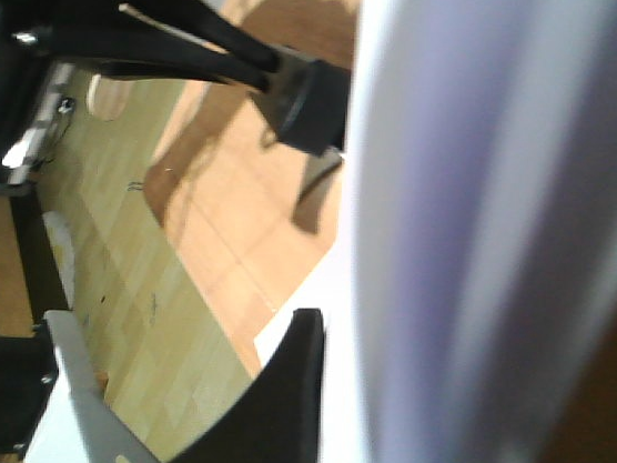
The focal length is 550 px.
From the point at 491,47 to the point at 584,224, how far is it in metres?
0.043

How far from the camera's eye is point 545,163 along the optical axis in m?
0.112

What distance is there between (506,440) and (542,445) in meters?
0.076

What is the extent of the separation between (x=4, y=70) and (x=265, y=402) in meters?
0.168

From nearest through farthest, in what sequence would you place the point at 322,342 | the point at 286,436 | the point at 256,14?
1. the point at 286,436
2. the point at 322,342
3. the point at 256,14

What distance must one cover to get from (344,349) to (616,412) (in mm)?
108

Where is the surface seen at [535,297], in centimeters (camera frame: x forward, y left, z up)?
(11.3, -4.7, -1.4)

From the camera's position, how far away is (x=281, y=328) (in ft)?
0.943

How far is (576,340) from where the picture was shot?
0.153 meters

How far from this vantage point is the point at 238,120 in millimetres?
387

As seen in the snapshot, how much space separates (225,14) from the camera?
44.6 centimetres

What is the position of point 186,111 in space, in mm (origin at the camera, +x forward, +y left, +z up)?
(448, 98, 97)

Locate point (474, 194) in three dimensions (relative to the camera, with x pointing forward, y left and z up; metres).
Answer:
(0.117, -0.036, 0.008)

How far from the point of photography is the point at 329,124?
0.187m

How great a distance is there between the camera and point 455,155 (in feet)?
0.390

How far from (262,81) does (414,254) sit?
0.112 metres

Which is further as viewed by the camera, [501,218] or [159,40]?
[159,40]

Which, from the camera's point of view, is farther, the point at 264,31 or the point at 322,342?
the point at 264,31

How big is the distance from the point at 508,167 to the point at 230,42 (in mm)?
120

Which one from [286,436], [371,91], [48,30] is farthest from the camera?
[48,30]

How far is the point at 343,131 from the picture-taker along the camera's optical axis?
0.648 feet

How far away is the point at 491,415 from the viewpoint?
10.2 centimetres

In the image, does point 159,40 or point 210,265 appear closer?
point 159,40
